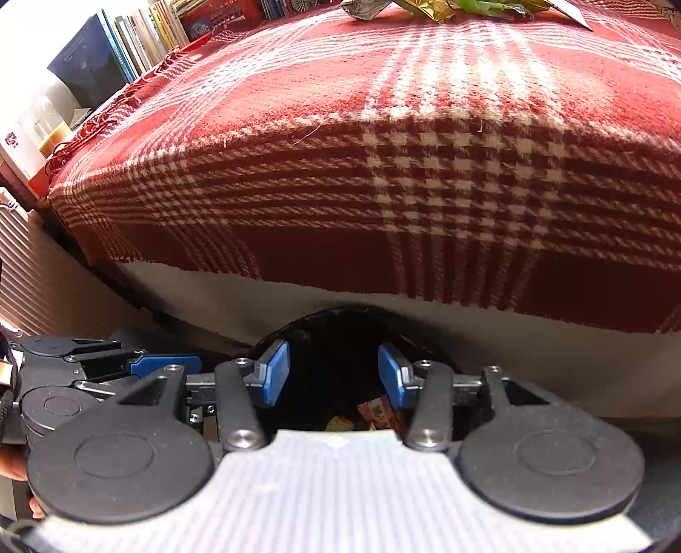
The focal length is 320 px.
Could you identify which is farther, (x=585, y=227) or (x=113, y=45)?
(x=113, y=45)

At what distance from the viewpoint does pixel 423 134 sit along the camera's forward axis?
0.120 meters

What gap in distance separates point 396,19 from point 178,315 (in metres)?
0.950

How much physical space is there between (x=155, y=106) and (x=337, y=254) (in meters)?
0.321

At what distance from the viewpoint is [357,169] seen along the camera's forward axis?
0.481 feet

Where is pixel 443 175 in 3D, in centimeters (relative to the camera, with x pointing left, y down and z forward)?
(-4.7, -4.3, 13.1)

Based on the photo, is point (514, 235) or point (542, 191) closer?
point (542, 191)

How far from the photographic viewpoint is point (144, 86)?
0.398m

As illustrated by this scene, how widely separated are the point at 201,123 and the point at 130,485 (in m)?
0.208

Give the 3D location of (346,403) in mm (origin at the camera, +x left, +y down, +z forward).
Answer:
(-13, 199, 450)

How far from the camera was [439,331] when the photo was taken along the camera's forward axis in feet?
1.179

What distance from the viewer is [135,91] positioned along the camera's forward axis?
0.416m

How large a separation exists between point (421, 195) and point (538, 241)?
6.5 centimetres

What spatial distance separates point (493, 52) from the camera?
131mm

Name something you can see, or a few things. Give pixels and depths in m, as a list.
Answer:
- bin (297, 332): 0.389 m

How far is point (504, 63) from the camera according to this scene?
11.6 cm

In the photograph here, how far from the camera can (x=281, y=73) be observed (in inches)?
7.72

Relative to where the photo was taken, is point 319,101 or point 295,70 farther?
point 295,70
